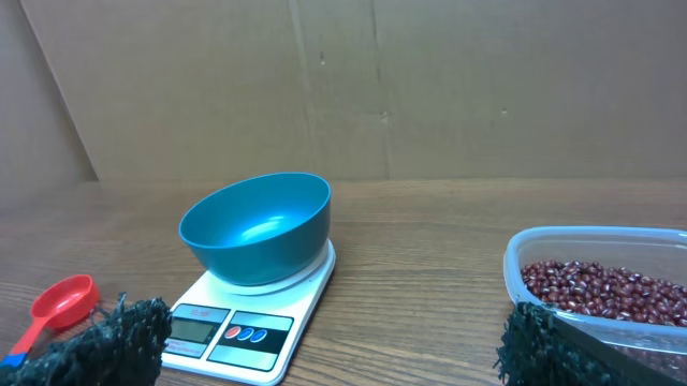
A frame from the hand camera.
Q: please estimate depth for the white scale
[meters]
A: Around 0.339 m
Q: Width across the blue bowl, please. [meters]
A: Around 0.139 m
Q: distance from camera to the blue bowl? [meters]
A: Around 0.457 m
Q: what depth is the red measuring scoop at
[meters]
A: Around 0.425 m
